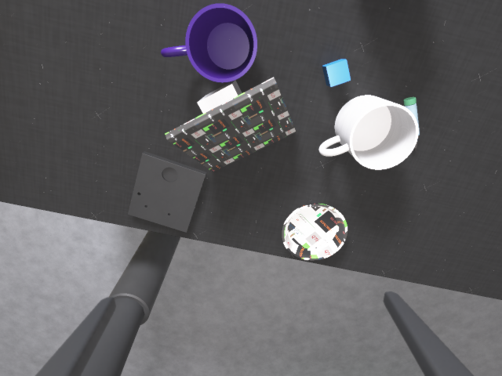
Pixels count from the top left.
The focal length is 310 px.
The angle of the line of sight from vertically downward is 23 deg.
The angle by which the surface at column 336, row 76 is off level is 0 deg.
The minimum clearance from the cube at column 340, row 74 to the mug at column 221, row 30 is 101 mm.
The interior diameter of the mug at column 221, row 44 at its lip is 73 mm.
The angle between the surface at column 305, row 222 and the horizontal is 0 deg.
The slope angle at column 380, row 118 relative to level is 0 deg.
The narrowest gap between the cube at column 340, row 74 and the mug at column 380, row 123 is 33 mm.
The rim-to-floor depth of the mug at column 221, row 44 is 102 mm.
